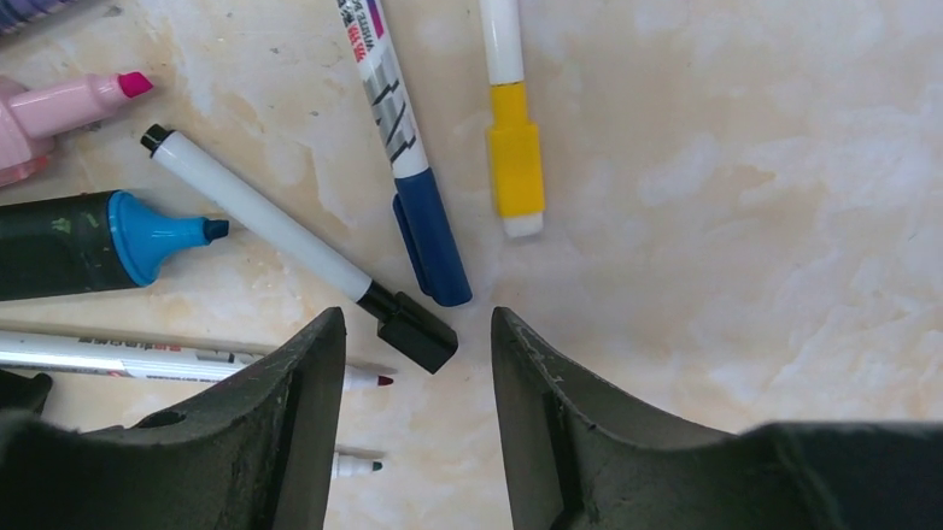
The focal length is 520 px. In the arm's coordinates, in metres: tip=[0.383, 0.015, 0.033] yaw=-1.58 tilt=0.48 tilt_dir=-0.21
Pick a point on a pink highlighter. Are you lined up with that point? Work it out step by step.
Pink highlighter: pixel (29, 121)
Going straight down, the gripper lands at: (415, 303)
Offset right in the image ≈ -0.094 m
Offset up in the image ≈ 0.056 m
Image right, in the arm's axes = (cos(yaw), sin(yaw)) = (cos(-1.58), sin(-1.58)) = (-0.009, -1.000)
Image up, in the arm's axes = (-sin(yaw), cos(yaw)) = (1.000, -0.009)
Move = offset right × image right + offset up × image up = -0.094 × (-0.009, -1.000) + 0.056 × (1.000, -0.009) = (0.057, 0.093) m
Goal = tip + move = (0.383, 0.015) + (0.057, 0.093) = (0.440, 0.108) m
Length of the move = √(0.057² + 0.093²) = 0.109 m
Lined up (within 0.02 m)? 0.109 ≥ 0.02, so no
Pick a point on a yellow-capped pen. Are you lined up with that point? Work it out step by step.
Yellow-capped pen: pixel (515, 169)
Going straight down, the gripper lands at: (415, 303)
Offset right in the image ≈ 0.027 m
Offset up in the image ≈ 0.042 m
Image right, in the arm's axes = (cos(yaw), sin(yaw)) = (cos(-1.58), sin(-1.58)) = (-0.009, -1.000)
Image up, in the arm's axes = (-sin(yaw), cos(yaw)) = (1.000, -0.009)
Move = offset right × image right + offset up × image up = 0.027 × (-0.009, -1.000) + 0.042 × (1.000, -0.009) = (0.042, -0.027) m
Goal = tip + move = (0.383, 0.015) + (0.042, -0.027) = (0.425, -0.012) m
Length of the move = √(0.042² + (-0.027)²) = 0.050 m
Lined up (within 0.02 m)? 0.050 ≥ 0.02, so no
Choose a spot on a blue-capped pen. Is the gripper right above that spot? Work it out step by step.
Blue-capped pen: pixel (433, 241)
Going straight down, the gripper lands at: (415, 303)
Offset right in the image ≈ 0.005 m
Offset up in the image ≈ 0.022 m
Image right, in the arm's axes = (cos(yaw), sin(yaw)) = (cos(-1.58), sin(-1.58)) = (-0.009, -1.000)
Image up, in the arm's axes = (-sin(yaw), cos(yaw)) = (1.000, -0.009)
Move = offset right × image right + offset up × image up = 0.005 × (-0.009, -1.000) + 0.022 × (1.000, -0.009) = (0.022, -0.005) m
Goal = tip + move = (0.383, 0.015) + (0.022, -0.005) = (0.405, 0.010) m
Length of the move = √(0.022² + (-0.005)²) = 0.023 m
Lined up (within 0.02 m)? 0.023 ≥ 0.02, so no
